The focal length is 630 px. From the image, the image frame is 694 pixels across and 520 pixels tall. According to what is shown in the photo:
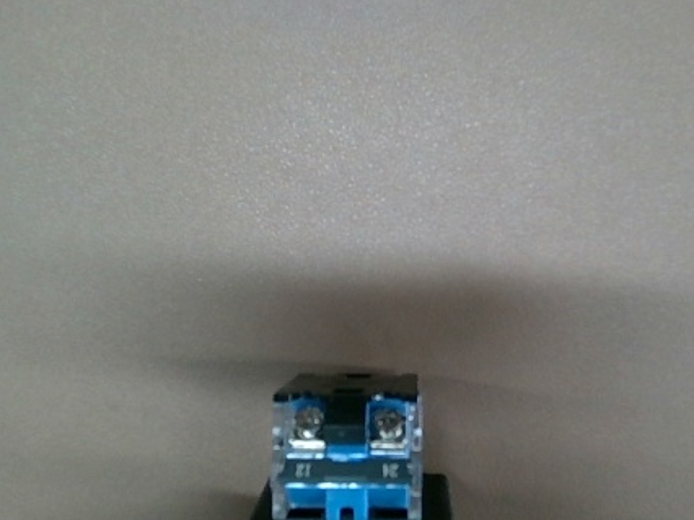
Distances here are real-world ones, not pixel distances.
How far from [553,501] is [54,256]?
14.1cm

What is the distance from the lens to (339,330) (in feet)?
0.521

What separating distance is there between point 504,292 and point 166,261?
0.085 metres

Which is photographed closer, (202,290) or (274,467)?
(274,467)

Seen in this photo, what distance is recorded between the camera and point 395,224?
0.156m

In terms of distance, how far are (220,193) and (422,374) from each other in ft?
0.222

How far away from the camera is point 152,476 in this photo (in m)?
0.165

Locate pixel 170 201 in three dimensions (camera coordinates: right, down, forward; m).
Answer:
(-0.044, -0.014, 0.163)

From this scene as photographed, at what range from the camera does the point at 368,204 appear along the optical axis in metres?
0.157

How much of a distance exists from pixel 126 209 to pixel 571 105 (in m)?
0.113

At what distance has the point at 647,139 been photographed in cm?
14.9

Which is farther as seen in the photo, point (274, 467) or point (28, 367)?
point (28, 367)

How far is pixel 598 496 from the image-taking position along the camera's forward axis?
0.153 meters

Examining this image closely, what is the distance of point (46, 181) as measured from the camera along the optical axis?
0.166 meters

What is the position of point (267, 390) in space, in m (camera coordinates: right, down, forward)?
(-0.020, 0.033, 0.161)

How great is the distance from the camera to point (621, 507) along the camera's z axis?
0.499 feet

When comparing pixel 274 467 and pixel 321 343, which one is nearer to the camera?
pixel 274 467

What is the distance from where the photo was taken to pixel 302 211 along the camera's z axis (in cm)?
15.9

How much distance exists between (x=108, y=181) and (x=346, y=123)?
61 millimetres

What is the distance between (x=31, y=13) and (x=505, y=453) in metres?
0.161

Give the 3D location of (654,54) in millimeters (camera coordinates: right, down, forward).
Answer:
(74, -50, 148)
